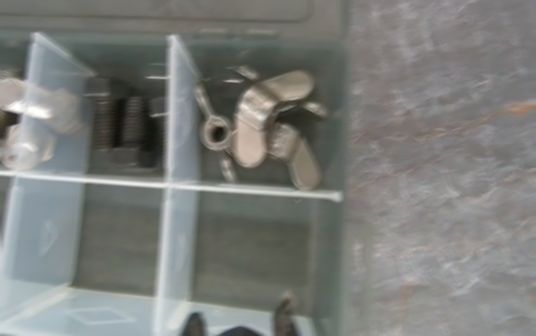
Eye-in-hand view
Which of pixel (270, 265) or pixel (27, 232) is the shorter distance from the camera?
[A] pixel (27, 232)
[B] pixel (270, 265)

[A]

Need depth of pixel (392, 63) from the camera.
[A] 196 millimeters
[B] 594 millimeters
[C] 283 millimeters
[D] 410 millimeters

[A]

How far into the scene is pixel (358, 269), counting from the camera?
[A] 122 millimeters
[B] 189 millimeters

[B]

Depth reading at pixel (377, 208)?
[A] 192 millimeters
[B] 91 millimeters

[A]

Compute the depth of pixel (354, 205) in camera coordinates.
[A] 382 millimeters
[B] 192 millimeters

[B]

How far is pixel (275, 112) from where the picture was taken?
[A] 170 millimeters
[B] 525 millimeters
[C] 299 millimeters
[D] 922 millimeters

[A]

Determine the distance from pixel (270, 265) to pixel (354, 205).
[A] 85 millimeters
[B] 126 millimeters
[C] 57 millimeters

[C]

